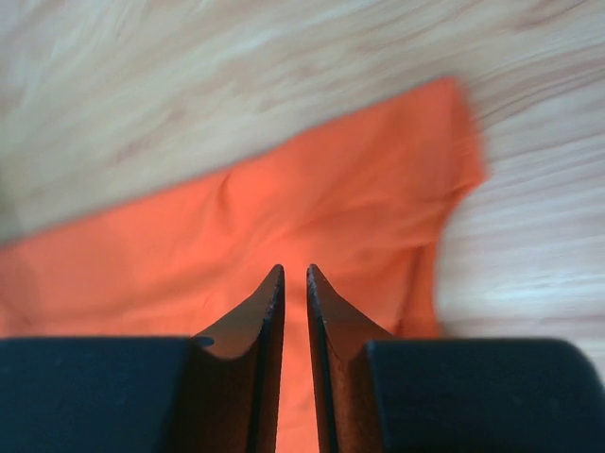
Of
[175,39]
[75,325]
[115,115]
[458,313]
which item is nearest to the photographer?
[458,313]

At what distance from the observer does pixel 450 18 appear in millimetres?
197

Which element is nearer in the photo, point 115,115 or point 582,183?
point 582,183

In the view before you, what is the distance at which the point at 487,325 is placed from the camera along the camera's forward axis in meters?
0.225

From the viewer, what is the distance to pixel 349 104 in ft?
0.754

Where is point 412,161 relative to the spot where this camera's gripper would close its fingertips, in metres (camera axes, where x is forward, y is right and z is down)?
(0.071, 0.070, -0.058)

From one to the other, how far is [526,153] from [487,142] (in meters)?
0.020

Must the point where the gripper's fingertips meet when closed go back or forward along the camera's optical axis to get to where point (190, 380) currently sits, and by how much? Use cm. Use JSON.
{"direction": "back", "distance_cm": 11.2}

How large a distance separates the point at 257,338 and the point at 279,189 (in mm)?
189

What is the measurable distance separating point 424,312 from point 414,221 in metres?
0.062

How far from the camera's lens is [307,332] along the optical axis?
279 mm

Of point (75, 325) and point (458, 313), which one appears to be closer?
point (458, 313)

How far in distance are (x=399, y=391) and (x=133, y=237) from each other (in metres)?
0.347

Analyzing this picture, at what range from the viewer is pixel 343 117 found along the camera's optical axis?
0.232 metres

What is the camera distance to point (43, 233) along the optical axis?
1.307ft

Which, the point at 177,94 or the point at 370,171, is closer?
the point at 370,171

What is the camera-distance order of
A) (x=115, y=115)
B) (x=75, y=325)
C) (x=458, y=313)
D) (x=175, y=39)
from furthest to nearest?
(x=75, y=325)
(x=115, y=115)
(x=175, y=39)
(x=458, y=313)

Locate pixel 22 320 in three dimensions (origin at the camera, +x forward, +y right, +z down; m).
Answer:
(0.460, -0.352, 0.122)

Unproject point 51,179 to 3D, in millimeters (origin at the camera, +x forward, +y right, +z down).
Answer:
(372, -254, -46)

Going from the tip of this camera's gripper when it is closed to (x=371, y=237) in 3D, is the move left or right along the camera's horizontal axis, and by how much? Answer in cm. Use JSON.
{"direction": "right", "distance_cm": 4.9}

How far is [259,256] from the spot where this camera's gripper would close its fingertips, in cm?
13.8

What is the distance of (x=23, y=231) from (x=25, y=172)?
7.4 centimetres

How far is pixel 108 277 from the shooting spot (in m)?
0.367

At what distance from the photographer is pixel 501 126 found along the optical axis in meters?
0.198

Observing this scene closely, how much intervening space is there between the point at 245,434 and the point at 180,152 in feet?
0.866

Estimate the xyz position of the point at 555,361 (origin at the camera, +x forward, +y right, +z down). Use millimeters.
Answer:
(32, 23, 12)

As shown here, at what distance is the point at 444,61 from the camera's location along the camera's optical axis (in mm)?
203
